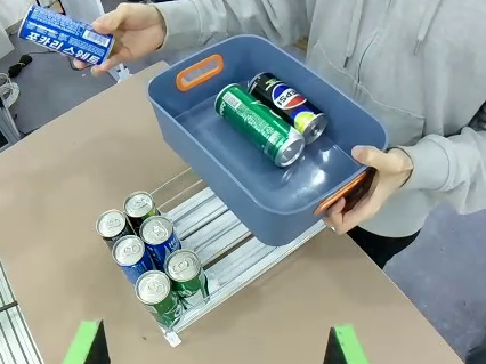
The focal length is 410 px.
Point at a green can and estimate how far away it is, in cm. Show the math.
Location: (155, 293)
Edge pixels: (147, 309), (172, 288)
Apparent size = √((172 − 147)² + (309 − 288)²) = 33 px
Real size ≈ 4.8 cm
Distance from the camera = focal length × real size / apparent size = 410 × 4.8 / 33 = 59.6 cm
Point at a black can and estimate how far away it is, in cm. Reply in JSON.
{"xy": [267, 88], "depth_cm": 54.5}
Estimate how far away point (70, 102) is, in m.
2.324
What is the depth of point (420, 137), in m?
0.544
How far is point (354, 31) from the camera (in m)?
0.521
